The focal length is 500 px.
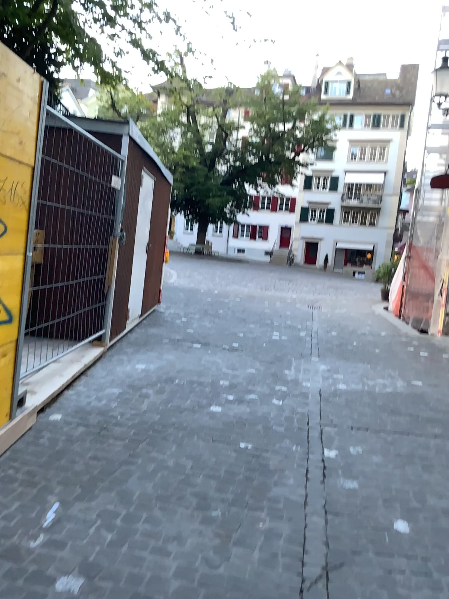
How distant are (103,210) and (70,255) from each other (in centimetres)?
83

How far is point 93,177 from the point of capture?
419 cm

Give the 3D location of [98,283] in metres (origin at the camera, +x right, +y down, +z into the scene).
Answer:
(-1.20, -0.09, 4.75)

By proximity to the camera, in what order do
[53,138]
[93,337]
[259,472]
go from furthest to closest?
[93,337] → [53,138] → [259,472]

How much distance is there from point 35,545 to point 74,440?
106 centimetres

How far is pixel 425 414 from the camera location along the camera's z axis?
418 centimetres

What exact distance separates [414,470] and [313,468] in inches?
25.8

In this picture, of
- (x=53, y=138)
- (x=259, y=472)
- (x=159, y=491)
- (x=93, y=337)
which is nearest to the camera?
(x=159, y=491)

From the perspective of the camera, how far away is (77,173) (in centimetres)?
381

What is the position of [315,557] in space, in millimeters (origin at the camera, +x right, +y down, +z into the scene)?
(411, 1179, 2219)

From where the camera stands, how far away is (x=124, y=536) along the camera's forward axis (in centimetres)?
219

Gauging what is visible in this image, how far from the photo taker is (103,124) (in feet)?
14.3

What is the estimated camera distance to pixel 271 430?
3.64 metres

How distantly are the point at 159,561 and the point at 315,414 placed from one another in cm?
223

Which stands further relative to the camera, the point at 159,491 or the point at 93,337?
the point at 93,337

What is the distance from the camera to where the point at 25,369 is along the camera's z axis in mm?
3162

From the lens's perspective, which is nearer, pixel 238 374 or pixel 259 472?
pixel 259 472

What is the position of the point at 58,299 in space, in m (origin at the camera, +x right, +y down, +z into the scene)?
(-1.26, 0.05, 3.80)

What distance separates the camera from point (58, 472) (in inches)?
105

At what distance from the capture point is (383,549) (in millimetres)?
2322

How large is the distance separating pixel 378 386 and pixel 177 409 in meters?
2.09

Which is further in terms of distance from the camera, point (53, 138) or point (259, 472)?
point (53, 138)

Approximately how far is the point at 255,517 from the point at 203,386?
6.85ft
